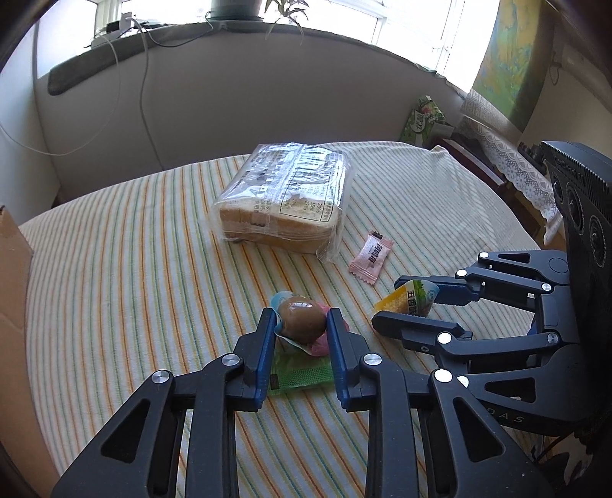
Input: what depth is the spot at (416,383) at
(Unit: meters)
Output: around 0.066 meters
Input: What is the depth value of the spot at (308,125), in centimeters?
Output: around 60.9 centimeters
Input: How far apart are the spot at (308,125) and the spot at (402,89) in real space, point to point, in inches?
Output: around 15.5 inches
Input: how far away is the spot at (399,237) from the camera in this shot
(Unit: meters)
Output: around 0.198 meters
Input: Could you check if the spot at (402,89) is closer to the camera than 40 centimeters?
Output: no
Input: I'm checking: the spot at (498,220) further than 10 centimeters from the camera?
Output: yes
